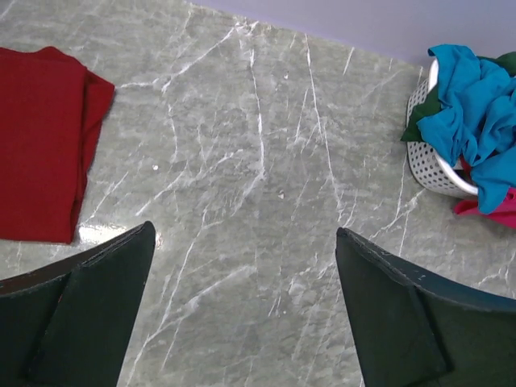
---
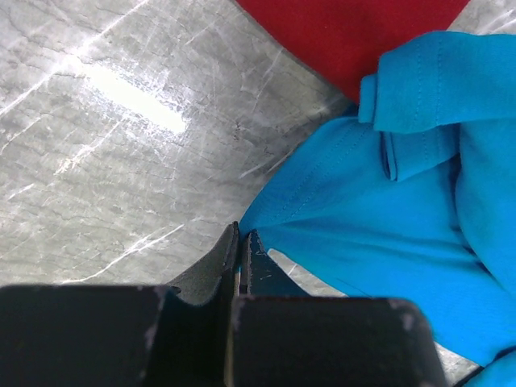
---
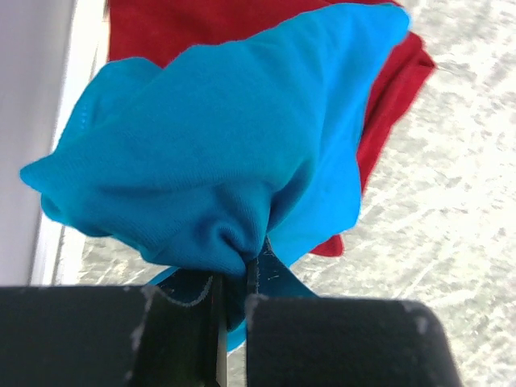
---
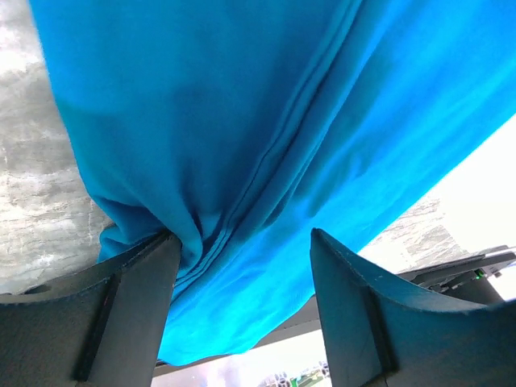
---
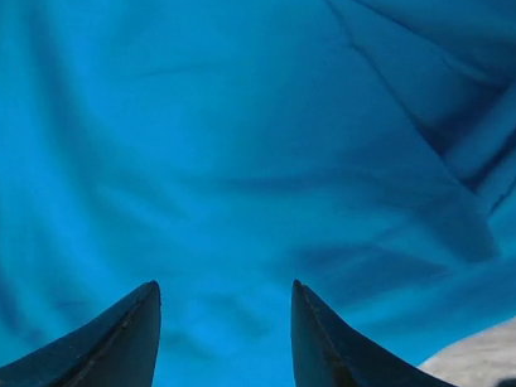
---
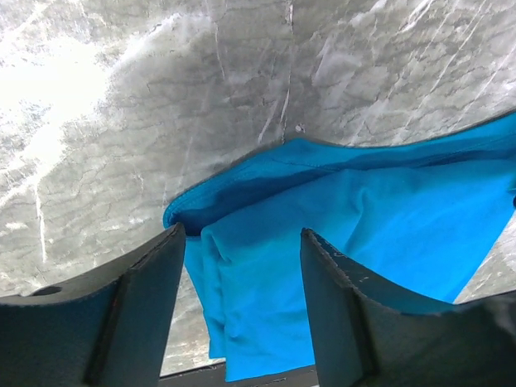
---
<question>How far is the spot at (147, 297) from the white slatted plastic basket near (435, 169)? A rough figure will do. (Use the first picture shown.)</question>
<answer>44 centimetres</answer>
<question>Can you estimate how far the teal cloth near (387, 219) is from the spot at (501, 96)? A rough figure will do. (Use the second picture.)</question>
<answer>10 centimetres</answer>
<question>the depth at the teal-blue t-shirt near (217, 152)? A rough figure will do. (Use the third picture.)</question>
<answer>10 centimetres</answer>
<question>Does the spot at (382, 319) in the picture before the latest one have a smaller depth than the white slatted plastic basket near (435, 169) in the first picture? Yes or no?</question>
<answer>yes</answer>
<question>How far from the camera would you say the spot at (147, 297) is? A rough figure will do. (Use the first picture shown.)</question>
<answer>38 centimetres</answer>
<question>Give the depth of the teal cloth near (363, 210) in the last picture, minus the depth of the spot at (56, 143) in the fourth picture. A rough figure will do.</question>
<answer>9 centimetres</answer>
